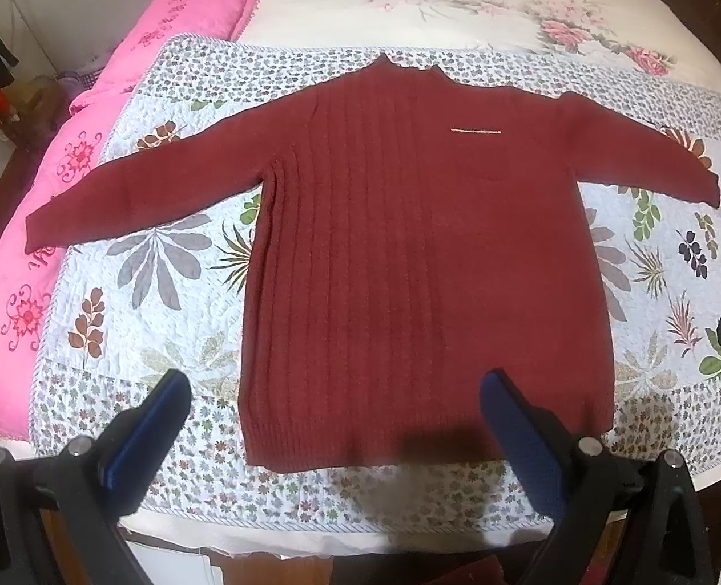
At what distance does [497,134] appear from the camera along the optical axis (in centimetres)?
48.8

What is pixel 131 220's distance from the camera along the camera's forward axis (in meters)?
0.430

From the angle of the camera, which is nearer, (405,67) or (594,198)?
(594,198)

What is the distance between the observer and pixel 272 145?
0.478 metres

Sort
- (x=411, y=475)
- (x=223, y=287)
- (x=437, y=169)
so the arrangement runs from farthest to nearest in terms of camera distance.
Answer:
(x=437, y=169)
(x=223, y=287)
(x=411, y=475)

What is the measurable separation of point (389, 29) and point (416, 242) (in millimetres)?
525

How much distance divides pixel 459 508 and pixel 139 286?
1.609 feet

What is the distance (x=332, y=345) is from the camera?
1.295 feet

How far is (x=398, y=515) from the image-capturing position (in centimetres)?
35.3

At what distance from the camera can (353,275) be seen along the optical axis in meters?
0.419

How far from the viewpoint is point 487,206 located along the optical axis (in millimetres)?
448

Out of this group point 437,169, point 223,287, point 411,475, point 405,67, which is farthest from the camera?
point 405,67

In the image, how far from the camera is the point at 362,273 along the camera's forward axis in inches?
16.47

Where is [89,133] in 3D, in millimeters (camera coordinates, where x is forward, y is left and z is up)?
(428, 467, 275)

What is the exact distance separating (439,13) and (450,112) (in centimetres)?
37.9

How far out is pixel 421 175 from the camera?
467mm

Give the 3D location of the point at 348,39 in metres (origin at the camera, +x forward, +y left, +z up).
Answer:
(0.588, 0.016, 0.523)

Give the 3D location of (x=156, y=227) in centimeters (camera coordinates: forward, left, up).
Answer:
(44.2, 29.6, 9.3)

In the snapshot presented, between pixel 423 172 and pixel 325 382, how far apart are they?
310 millimetres

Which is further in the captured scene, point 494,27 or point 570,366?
point 494,27

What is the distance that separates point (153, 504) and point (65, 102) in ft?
7.965

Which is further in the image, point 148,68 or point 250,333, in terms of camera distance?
point 148,68

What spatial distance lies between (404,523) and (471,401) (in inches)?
6.63
